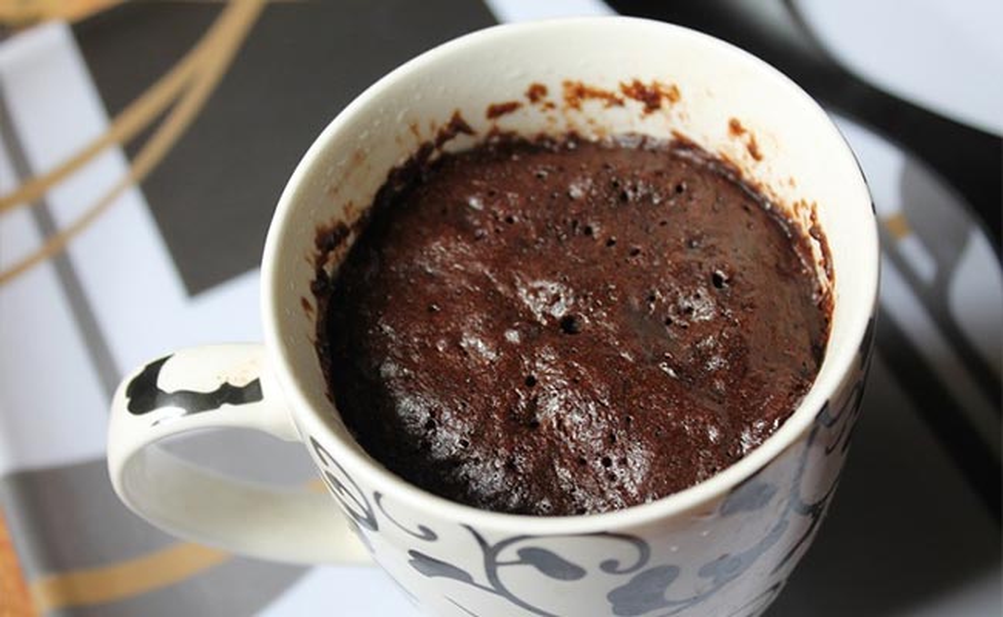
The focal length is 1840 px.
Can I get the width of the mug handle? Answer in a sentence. It's about 2.7 centimeters across.
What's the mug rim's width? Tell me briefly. Somewhere near 8.1 centimeters.
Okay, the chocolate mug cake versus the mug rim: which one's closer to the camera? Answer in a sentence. It looks like the mug rim is nearer.
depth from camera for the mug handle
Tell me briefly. 29.4 centimeters.
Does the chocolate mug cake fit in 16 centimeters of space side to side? yep
